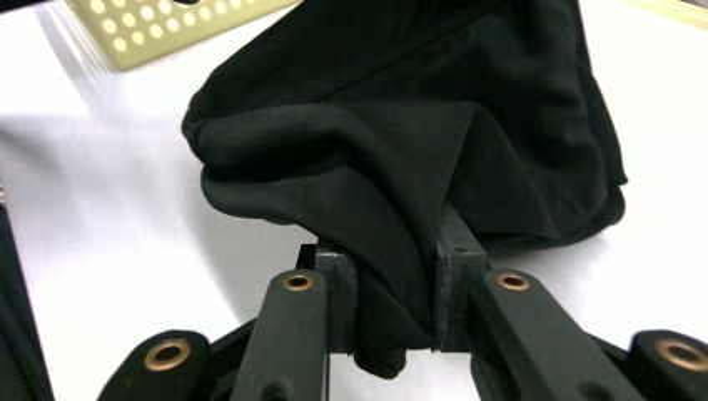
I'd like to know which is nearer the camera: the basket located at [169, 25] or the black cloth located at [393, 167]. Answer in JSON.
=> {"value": "black cloth"}
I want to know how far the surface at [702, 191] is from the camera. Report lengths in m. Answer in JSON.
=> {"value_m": 0.20}
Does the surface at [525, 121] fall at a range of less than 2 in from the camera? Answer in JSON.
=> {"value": false}
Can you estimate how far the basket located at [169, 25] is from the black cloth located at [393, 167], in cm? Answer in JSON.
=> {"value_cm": 31}
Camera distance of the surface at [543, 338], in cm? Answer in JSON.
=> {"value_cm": 5}
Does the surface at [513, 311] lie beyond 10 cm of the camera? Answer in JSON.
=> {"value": false}
